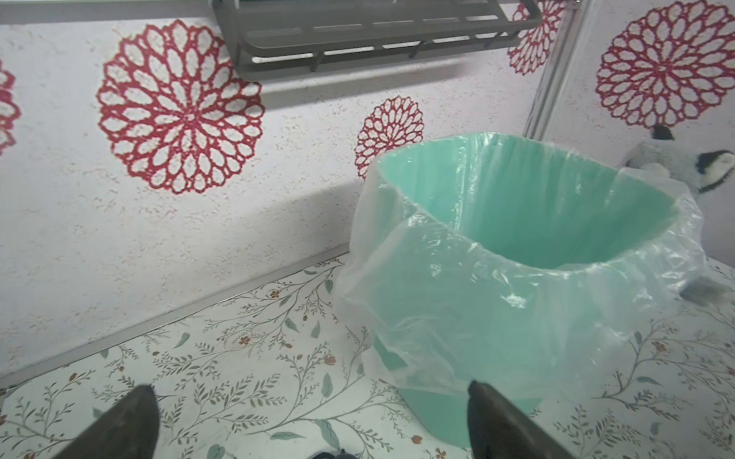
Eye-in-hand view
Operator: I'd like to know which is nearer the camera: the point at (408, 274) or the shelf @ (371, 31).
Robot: The point at (408, 274) is the nearer one.
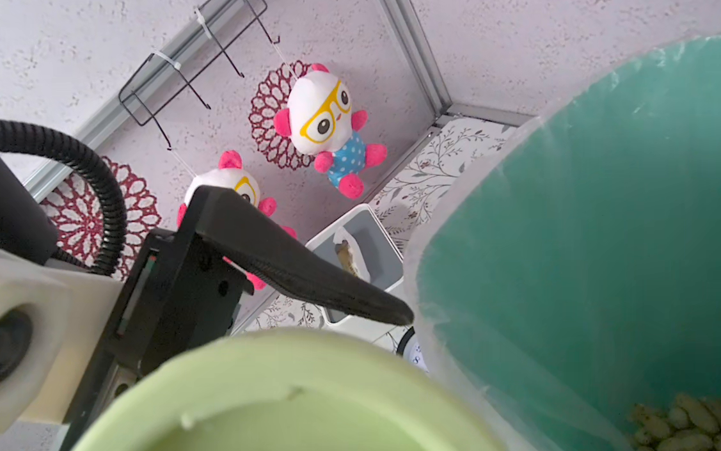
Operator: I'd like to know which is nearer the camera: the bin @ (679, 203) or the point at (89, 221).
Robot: The bin @ (679, 203) is the nearer one.
